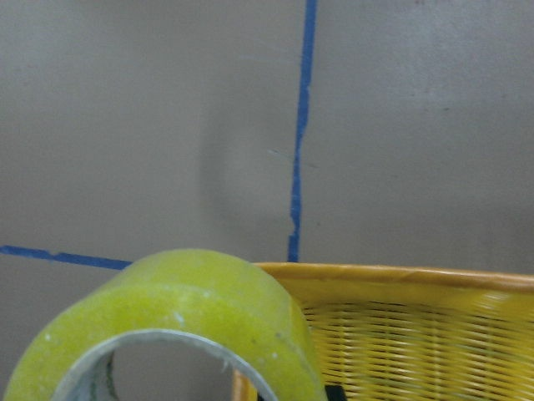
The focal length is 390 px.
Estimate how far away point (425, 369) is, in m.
0.294
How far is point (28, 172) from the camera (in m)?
0.431
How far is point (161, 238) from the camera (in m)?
0.377
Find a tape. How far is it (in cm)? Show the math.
Pixel: (209, 300)
Edge pixels: (47, 325), (306, 325)
Apparent size = 306 − 47 = 259 px
True size ≈ 7.9 cm
Distance from the camera = focal length × true size ÷ apparent size = 390 × 7.9 ÷ 259 = 11.9 cm
